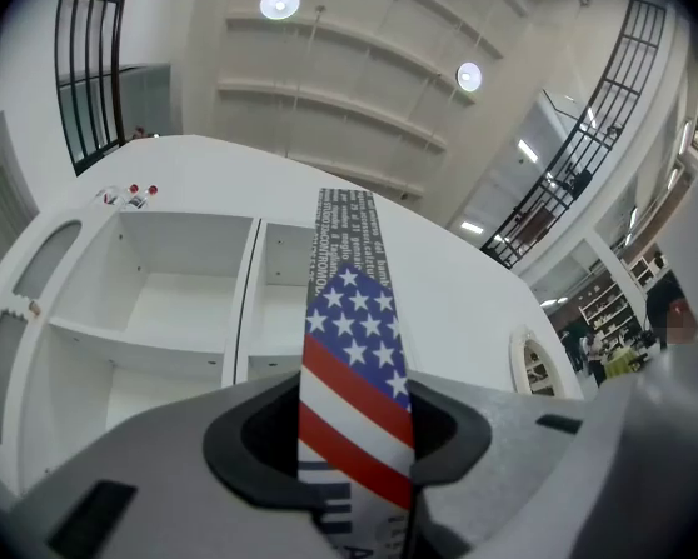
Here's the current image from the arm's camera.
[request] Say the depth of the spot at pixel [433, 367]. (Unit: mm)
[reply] 591 mm
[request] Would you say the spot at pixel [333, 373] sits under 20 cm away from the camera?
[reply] Yes
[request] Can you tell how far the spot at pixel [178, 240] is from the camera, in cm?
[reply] 40.3 cm
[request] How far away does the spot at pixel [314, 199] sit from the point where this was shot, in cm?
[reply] 104.8 cm
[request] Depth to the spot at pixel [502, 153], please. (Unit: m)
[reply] 3.491 m
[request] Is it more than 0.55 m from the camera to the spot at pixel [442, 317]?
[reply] Yes
